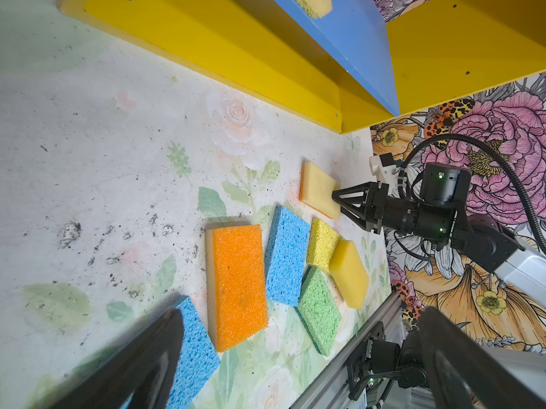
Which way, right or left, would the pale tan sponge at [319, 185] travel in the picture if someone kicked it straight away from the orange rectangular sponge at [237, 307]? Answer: right
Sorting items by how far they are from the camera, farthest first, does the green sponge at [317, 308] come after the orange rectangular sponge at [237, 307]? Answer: no
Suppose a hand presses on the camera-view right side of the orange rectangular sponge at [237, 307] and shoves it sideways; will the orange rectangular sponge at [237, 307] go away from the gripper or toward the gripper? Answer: away from the gripper
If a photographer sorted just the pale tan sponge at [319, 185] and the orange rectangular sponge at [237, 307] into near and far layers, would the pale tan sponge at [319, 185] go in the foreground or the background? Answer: the background
